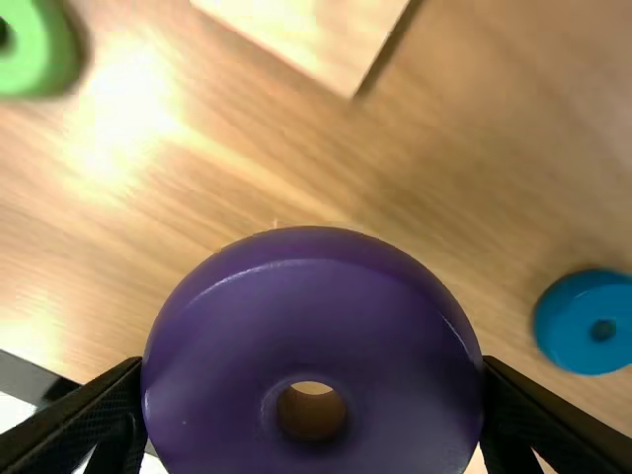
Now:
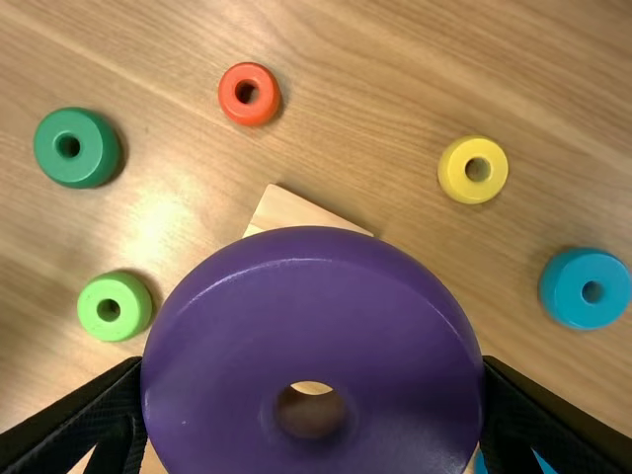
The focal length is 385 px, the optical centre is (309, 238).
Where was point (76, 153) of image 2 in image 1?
out of view
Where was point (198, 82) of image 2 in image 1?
out of view
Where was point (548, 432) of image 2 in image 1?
on the gripper
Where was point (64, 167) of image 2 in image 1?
out of view
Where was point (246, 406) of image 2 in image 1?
moved
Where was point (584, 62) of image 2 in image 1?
out of view
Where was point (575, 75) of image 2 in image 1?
out of view
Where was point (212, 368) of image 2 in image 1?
moved
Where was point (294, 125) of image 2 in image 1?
out of view
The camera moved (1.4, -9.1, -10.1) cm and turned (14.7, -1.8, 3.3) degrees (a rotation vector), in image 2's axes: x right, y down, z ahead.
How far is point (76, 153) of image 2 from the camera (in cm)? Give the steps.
Match in image 1: out of view, so can't triangulate
Depth by eye ≈ 28.3 cm
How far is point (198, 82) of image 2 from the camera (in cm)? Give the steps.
Match in image 1: out of view, so can't triangulate
Depth by eye ≈ 28.4 cm
